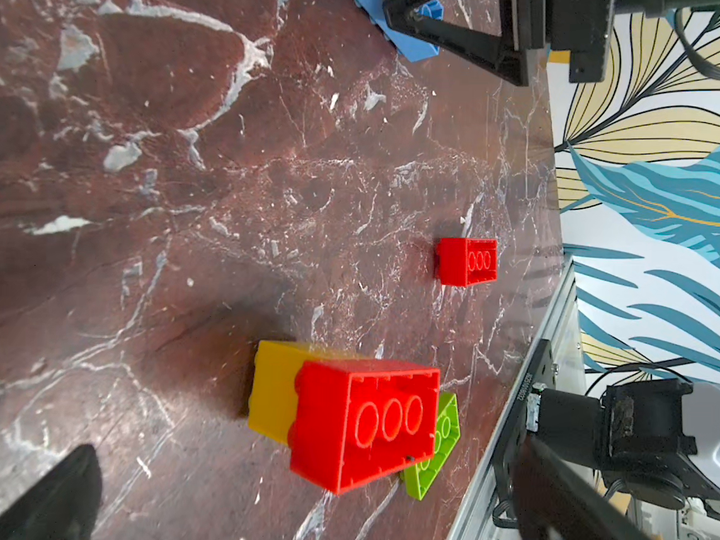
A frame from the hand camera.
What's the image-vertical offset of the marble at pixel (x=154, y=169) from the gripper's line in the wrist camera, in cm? Up 3.6 cm
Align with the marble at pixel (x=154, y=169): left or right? Left
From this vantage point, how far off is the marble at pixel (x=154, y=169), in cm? 14.6 cm
